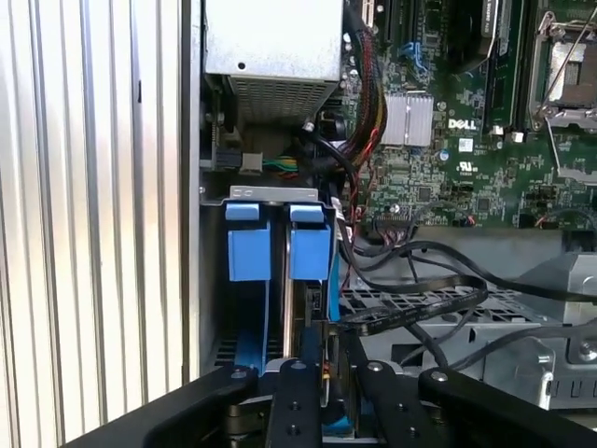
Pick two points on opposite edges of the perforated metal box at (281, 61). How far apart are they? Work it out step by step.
Physical span ≈ 6.1 cm
Edges: (205, 61), (340, 61)
Span in pixels = 340 - 205 = 135 px
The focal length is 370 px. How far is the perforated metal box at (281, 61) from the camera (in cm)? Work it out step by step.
Depth = focal length * physical span / span in pixels = 370 * 6.1 / 135 = 16.7 cm
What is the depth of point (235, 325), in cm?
30.4
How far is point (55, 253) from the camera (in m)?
0.321
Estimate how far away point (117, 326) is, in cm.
33.5
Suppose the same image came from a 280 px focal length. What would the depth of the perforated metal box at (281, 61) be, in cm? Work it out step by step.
Depth = focal length * physical span / span in pixels = 280 * 6.1 / 135 = 12.7 cm
